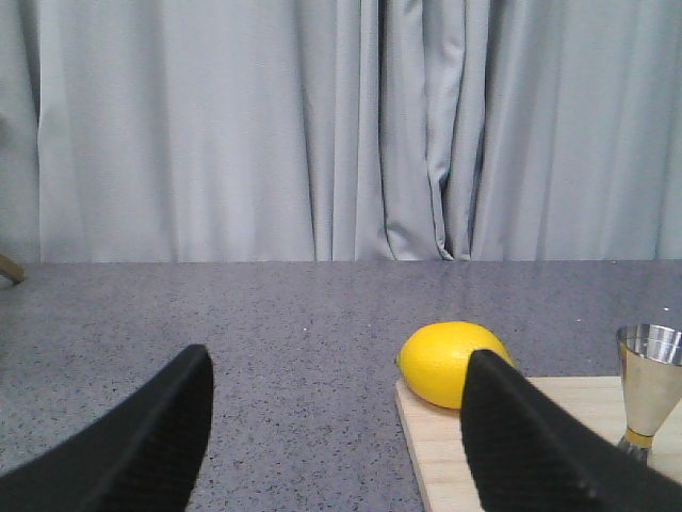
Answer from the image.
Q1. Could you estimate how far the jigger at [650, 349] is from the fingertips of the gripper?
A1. 27.6 cm

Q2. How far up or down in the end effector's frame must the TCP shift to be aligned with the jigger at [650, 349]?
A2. down: 10.4 cm

